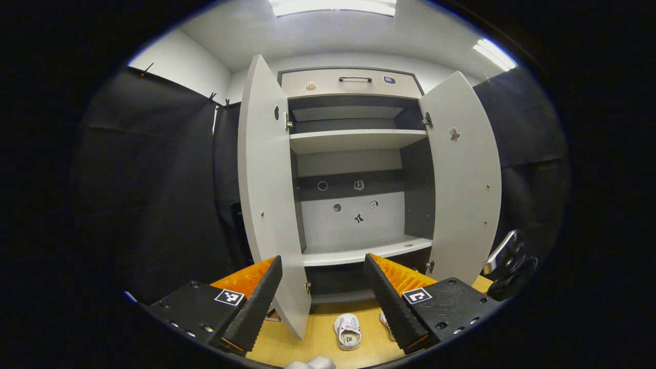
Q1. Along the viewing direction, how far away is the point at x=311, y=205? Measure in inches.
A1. 28.4 inches

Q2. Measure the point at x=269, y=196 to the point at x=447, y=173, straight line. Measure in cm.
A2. 48.6 centimeters

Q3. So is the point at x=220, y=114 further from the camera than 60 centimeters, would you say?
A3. Yes

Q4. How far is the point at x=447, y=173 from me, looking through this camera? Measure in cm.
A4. 40.1 centimeters

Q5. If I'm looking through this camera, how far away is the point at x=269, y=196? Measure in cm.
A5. 26.9 centimeters

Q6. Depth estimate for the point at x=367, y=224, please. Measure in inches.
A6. 28.4 inches

